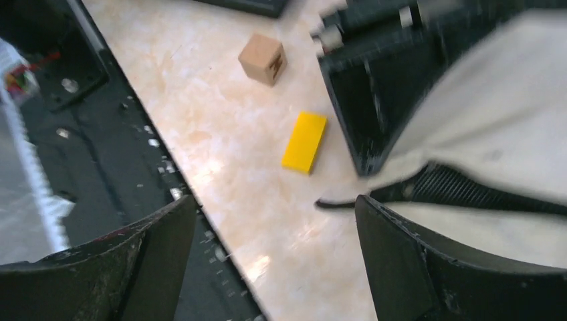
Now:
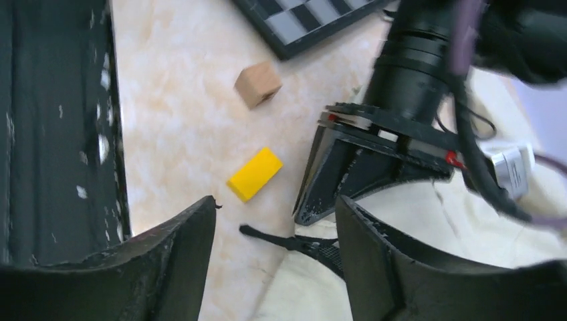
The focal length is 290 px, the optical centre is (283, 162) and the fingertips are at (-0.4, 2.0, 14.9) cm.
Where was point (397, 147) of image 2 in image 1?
[412, 29]
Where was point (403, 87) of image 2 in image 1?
out of view
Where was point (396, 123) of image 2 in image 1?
[380, 3]
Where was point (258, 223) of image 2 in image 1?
[334, 189]
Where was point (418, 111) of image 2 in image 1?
out of view
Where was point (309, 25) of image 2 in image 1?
out of view
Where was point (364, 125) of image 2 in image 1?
[338, 42]
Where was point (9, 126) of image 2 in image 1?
[120, 216]
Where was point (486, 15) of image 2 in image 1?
out of view
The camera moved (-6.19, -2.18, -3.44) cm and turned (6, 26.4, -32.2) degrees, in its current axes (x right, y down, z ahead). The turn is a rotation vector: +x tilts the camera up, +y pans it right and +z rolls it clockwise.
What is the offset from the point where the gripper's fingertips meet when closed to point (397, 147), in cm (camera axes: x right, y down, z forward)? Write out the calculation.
Match in image 1: (412, 29)
Lens distortion: small
Without the rotation = (412, 29) rotated by (-6, -26.4, 32.2) degrees = (310, 118)
Parallax in x = 310 - 397 = -87 px
Pixels from centre = 310 - 283 = 27 px
Depth = (focal length · move right - pixels from centre · move ahead) / parallax = (290 · (-6.19) - 27 · (-3.44)) / (-87) = (-1795.1 - (-92.88)) / (-87) = -1702.22 / (-87) = 19.6 cm
Right of the camera = (x - centre x) · depth / focal length = (397 - 283) · 19.6 / 290 = 7.7 cm
Down from the camera = (y - centre y) · depth / focal length = (147 - 162) · 19.6 / 290 = -1.0 cm
From the fingertips = (right, down, depth) - fingertips = (7.7, -1.0, 19.6) - (-0.4, 2.0, 14.9) = (8.1, -3.0, 4.7) cm
Between the fingers? no
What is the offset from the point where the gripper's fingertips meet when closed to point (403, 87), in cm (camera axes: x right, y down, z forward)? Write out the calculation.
Match in image 1: out of view, so can't triangulate
Estimated depth ≈ 19.5 cm
Right of the camera = (x - centre x) · depth / focal length = (403 - 283) · 19.5 / 290 = 8.1 cm
Down from the camera = (y - centre y) · depth / focal length = (87 - 162) · 19.5 / 290 = -5.0 cm
From the fingertips = (right, down, depth) - fingertips = (8.1, -5.0, 19.5) - (-0.4, 2.0, 14.9) = (8.5, -7.0, 4.6) cm
Between the fingers? no
